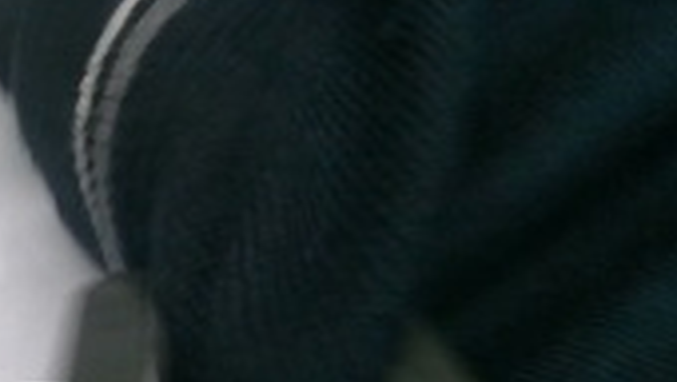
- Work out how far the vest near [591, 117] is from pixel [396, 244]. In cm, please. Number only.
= 5.0
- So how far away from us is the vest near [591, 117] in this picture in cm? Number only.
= 13.5
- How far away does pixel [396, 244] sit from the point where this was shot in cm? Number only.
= 9.7
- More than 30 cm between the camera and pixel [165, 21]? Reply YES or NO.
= NO.
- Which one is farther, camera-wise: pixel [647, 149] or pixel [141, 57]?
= pixel [647, 149]
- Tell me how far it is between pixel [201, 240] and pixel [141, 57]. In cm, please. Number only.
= 2.9
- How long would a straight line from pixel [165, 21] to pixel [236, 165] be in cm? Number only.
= 2.4
